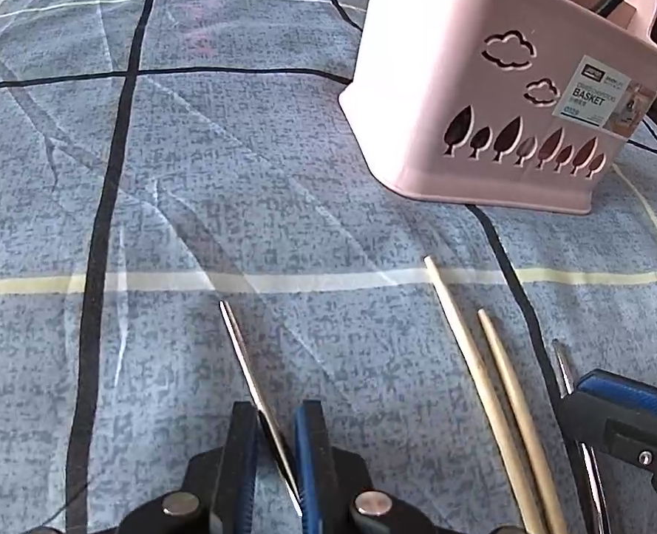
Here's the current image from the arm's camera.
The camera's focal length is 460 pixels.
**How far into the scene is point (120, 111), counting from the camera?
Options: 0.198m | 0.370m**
0.198m

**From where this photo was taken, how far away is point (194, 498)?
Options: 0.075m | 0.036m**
0.075m

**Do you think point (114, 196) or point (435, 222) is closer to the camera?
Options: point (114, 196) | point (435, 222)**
point (114, 196)

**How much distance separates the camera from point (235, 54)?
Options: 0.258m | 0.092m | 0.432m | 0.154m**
0.258m

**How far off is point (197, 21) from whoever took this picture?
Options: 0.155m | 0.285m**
0.285m

